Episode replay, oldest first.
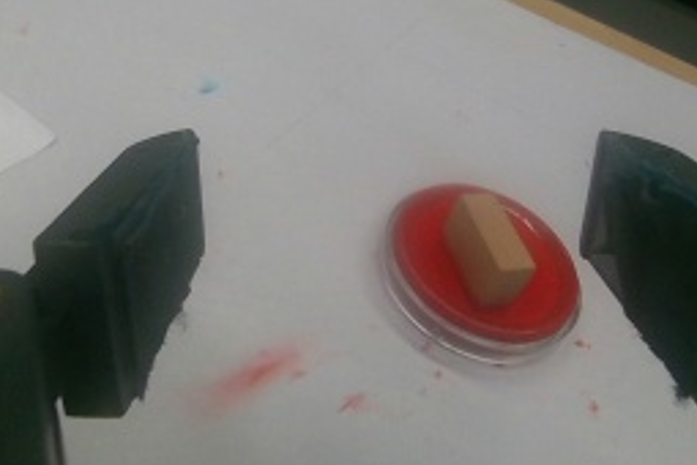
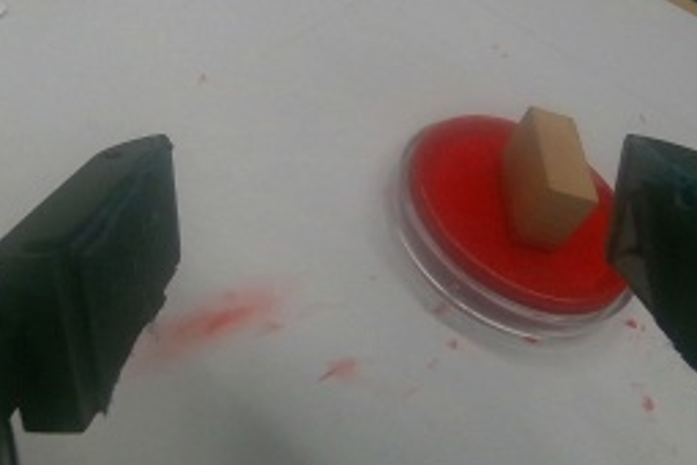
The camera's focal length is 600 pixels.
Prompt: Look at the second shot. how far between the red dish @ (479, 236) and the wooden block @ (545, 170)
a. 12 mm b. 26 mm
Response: b.

